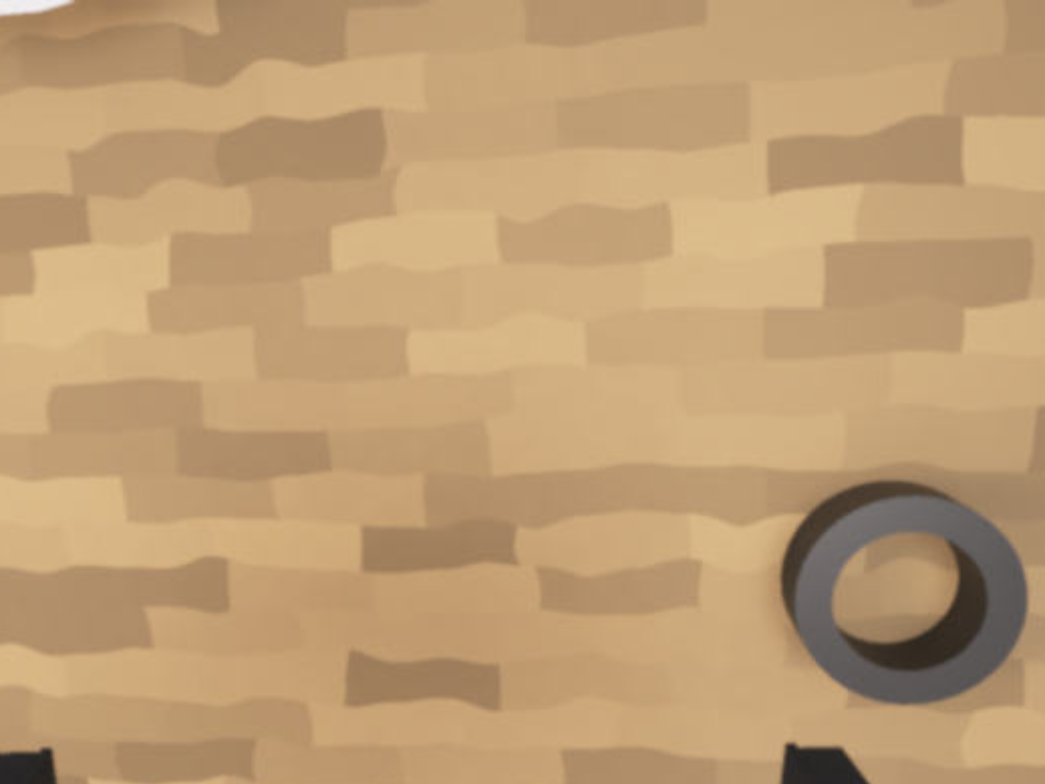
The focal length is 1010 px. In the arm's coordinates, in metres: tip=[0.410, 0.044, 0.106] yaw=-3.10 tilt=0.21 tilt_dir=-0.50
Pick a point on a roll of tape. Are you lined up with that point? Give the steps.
Roll of tape: pixel (937, 649)
Going straight down, the gripper lands at: (508, 541)
Gap right in the picture ≈ 0.099 m
Gap up in the picture ≈ -0.019 m
Picture right, in the arm's axes = (cos(yaw), sin(yaw)) = (cos(-3.10), sin(-3.10)) = (-0.999, -0.042)
Picture up, in the arm's axes = (-sin(yaw), cos(yaw)) = (0.042, -0.999)
Move = gap right * picture right + gap up * picture up = 0.099 * (-0.999, -0.042) + (-0.019) * (0.042, -0.999) = (-0.100, 0.015) m
New position = tip + move = (0.410, 0.044) + (-0.100, 0.015) = (0.310, 0.059) m
Distance to move = sqrt((-0.100)^2 + 0.015^2) = 0.101 m
Lined up (within 0.02 m)? 0.101 >= 0.02, so no
